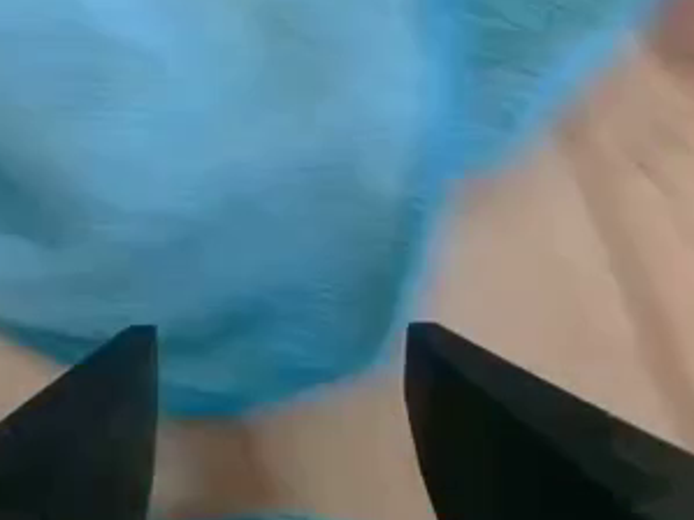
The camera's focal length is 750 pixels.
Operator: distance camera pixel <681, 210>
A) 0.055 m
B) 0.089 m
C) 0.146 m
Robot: C)
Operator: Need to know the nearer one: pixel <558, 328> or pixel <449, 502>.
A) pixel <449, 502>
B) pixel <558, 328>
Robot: A)
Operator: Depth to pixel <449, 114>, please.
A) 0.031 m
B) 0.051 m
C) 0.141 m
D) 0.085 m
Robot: C)
